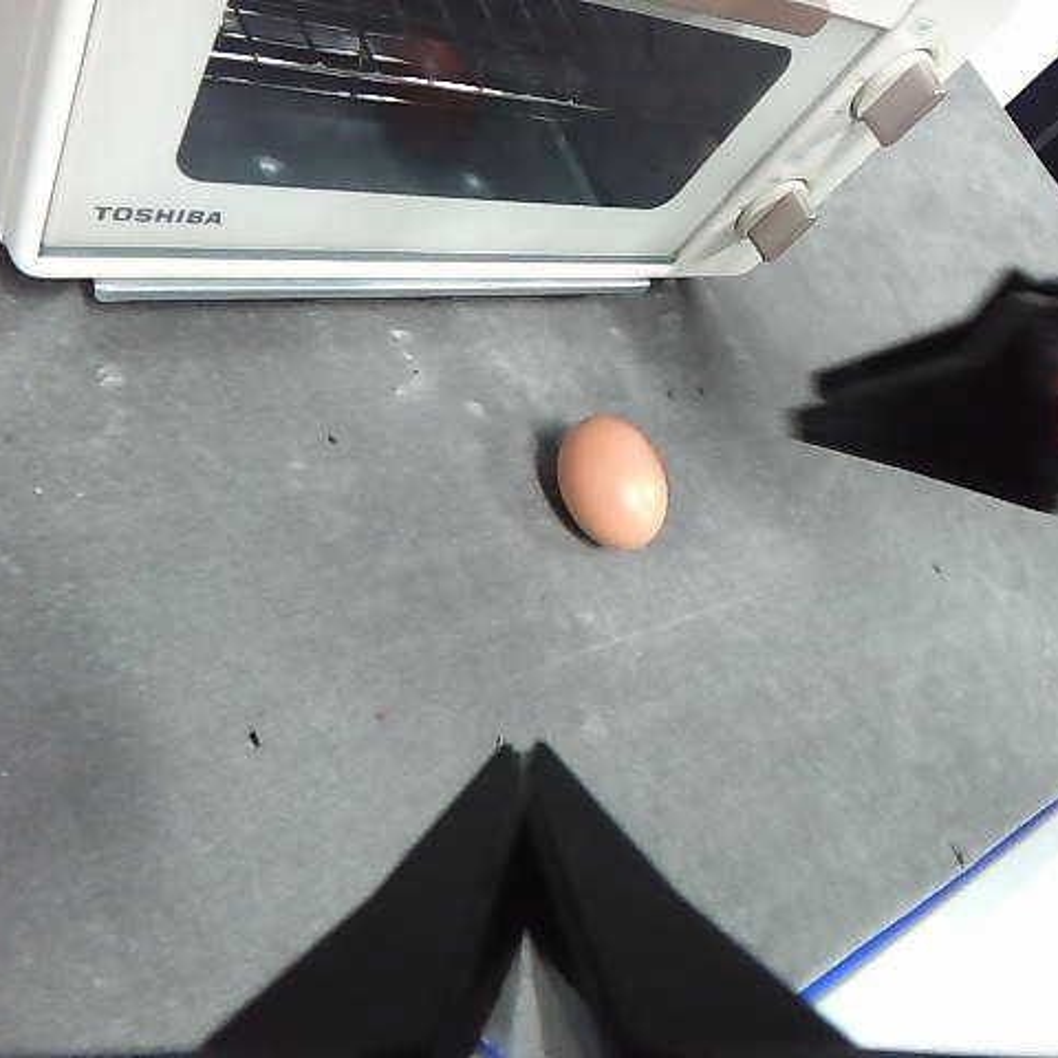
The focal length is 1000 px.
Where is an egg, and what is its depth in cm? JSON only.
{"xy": [609, 463], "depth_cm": 41.4}
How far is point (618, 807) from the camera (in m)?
0.373
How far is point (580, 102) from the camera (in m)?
0.359
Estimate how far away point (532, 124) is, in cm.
36.0
